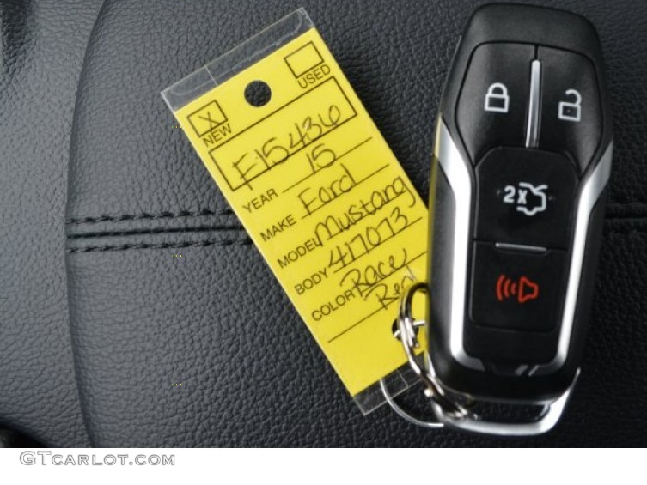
Question: Determine the physical width of the yellow paper dealer tag at 310,189.
Answer: about 0.034 metres

Question: how long is the yellow paper dealer tag at 310,189
Answer: about 0.074 metres

Question: With the gripper opened to 0.019 metres, will the car remote key fob at 517,212 fit between the fingers? (Y/N)
Answer: N

